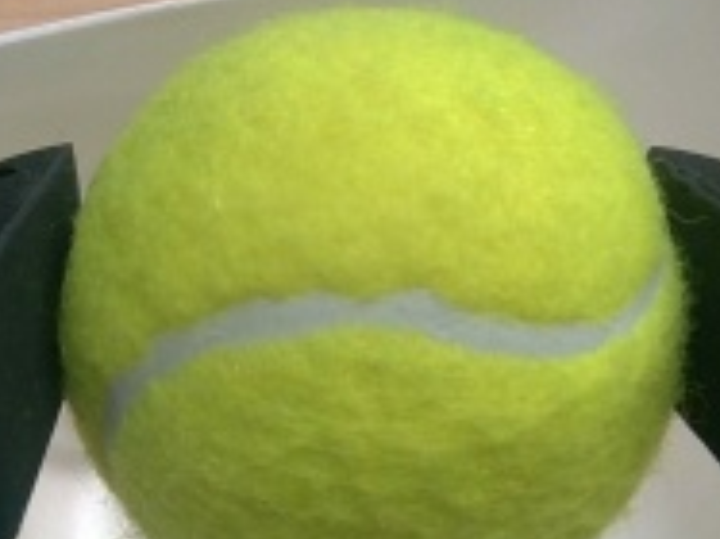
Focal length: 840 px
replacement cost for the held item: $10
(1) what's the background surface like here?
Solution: Pale, slightly shiny surface
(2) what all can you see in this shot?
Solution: A fuzzy yellow-green tennis ball with a pale seam, between two dark gripper fingers, with a pale surface behind it.
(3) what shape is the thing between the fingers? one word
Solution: Round
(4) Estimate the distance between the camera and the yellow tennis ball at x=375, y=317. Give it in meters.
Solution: Approx. 0.072 metres
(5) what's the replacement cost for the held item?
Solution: The replacement cost is $10.
